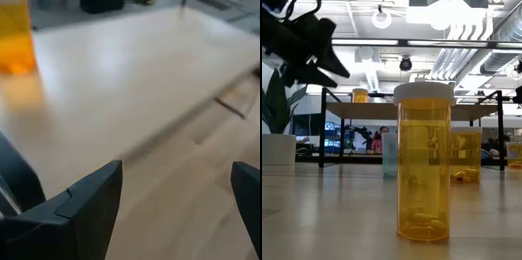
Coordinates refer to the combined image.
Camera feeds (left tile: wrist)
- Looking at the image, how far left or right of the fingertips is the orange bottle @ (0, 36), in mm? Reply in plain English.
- The left/right gap between the gripper fingers and the orange bottle @ (0, 36) measures 138 mm to the left.
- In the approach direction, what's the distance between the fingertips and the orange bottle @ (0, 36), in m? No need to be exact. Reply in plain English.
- Counting only the direction the gripper points, the orange bottle @ (0, 36) is ahead of the jaw tips by 0.10 m.
